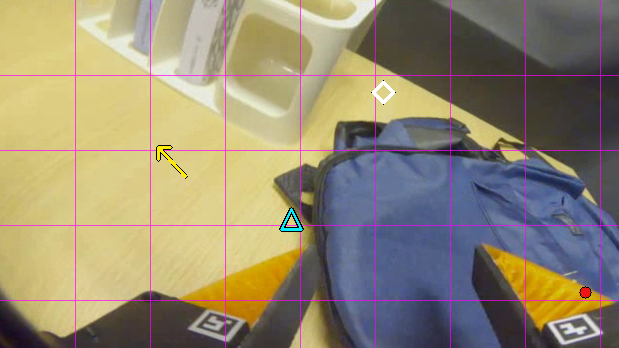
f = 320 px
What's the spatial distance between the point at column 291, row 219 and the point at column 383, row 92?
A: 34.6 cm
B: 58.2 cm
A
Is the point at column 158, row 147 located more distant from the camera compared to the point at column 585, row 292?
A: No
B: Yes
B
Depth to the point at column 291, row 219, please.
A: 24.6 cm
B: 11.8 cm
A
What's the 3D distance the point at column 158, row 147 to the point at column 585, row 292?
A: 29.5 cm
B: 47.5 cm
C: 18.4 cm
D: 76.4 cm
A
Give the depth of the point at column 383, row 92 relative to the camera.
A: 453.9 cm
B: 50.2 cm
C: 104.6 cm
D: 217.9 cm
B
